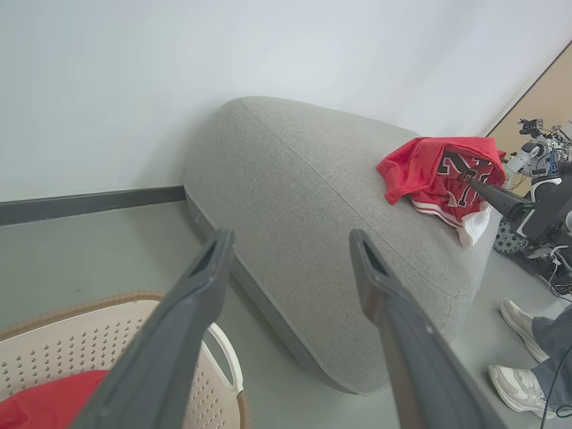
**Question:** Point to the basket, then give the depth in m.
**Answer:** (x=25, y=369), 0.291 meters

